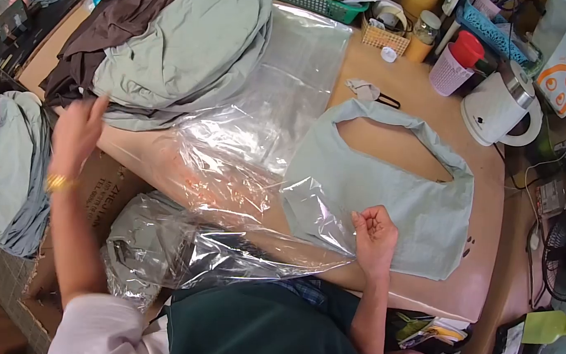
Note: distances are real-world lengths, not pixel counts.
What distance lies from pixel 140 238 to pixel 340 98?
0.797 meters

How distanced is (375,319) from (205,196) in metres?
0.353

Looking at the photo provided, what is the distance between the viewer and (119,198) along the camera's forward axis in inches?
32.03

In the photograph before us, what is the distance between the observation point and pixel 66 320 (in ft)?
0.547

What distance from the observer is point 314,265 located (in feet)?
1.318

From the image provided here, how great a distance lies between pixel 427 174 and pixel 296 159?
376 millimetres

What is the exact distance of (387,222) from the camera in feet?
1.191

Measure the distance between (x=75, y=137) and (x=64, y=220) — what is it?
11.1 centimetres

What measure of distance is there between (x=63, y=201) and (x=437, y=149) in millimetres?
632

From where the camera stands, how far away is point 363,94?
1.613ft

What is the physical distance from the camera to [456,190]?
16.62 inches

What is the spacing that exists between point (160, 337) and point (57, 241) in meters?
0.192

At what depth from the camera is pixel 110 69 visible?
359mm

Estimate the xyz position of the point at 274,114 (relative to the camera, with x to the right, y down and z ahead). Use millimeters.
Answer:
(-14, -117, 466)

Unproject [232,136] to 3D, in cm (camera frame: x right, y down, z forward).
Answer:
(-8.9, -7.2, 44.0)

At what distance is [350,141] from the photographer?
19.47 inches

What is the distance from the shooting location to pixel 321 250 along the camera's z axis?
0.394m

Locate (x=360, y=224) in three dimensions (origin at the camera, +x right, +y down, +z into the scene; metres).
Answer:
(0.123, 0.074, 0.382)
